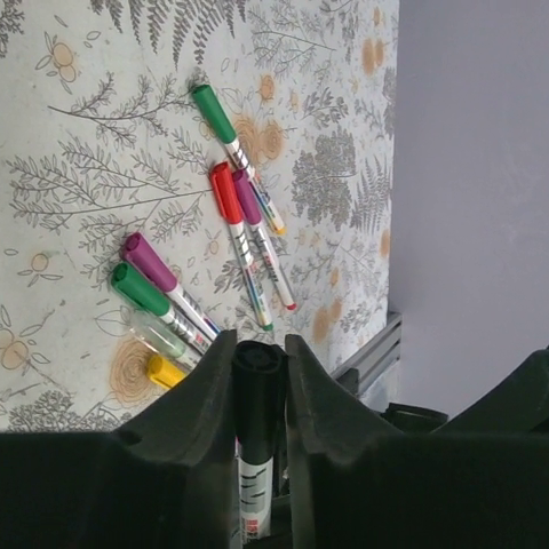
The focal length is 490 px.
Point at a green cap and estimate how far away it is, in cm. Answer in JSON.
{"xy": [203, 94], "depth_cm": 29.4}
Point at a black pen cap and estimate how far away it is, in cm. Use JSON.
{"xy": [260, 359], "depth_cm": 12.1}
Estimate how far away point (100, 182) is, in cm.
24.5
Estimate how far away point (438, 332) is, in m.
0.75
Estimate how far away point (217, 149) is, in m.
0.33
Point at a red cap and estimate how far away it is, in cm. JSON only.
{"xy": [223, 185], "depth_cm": 32.2}
